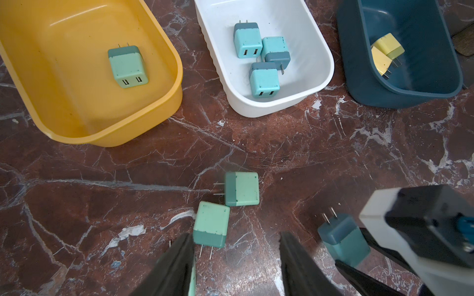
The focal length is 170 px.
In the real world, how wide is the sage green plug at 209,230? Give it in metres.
approximately 0.040 m
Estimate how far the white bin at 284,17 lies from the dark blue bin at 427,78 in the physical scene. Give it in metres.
approximately 0.282 m
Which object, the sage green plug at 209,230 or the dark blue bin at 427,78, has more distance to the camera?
the dark blue bin
